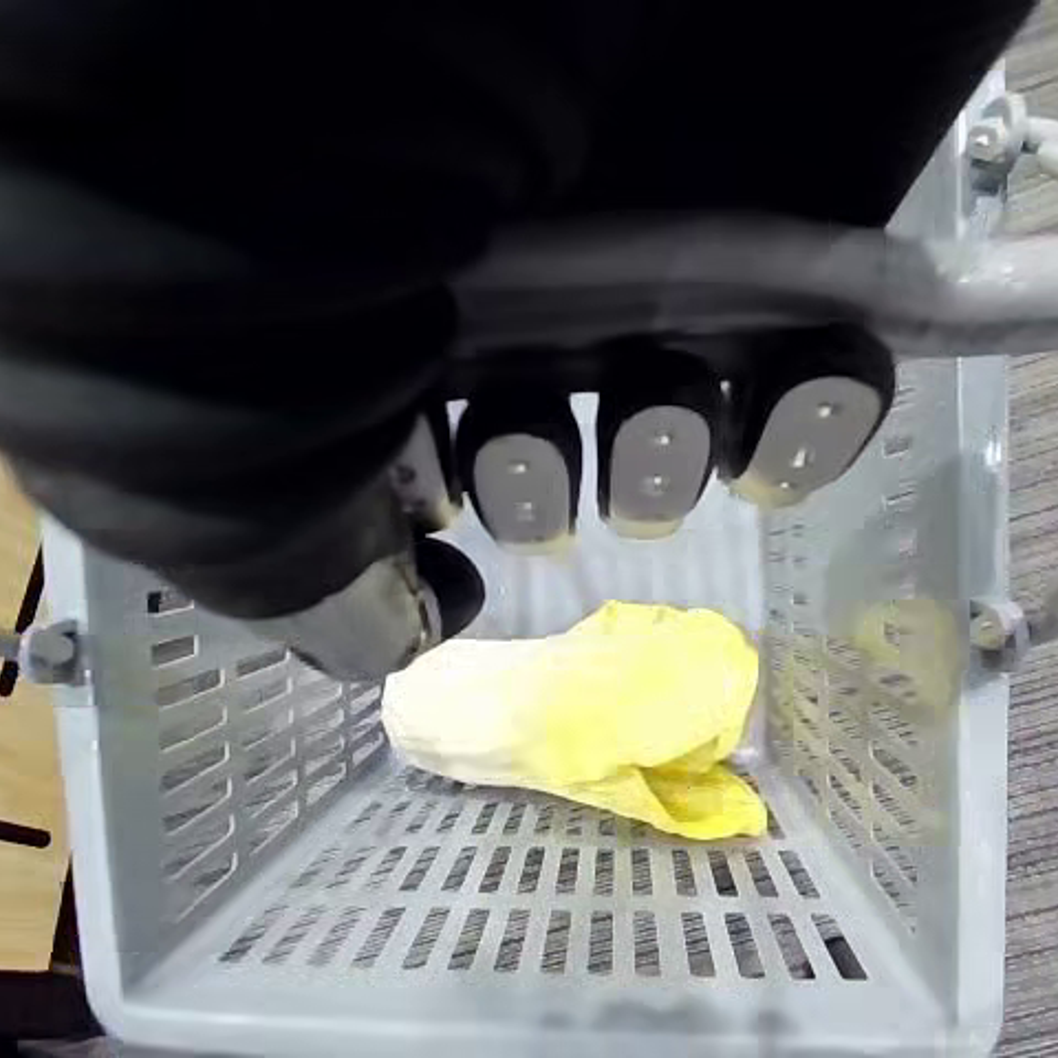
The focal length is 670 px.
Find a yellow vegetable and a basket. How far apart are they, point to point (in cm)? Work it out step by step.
Yellow vegetable: at (618, 715), depth ≈ 31.1 cm
Basket: at (294, 893), depth ≈ 25.7 cm
Offset across the image ≈ 14.3 cm
Depth offset = 31.1 - 25.7 = 5.4 cm
Distance = √(offset across the image² + depth offset²) = √(14.3² + 5.4²) = 15.3 cm
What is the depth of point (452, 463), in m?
0.093
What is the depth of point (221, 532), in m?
0.062
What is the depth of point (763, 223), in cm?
6.9
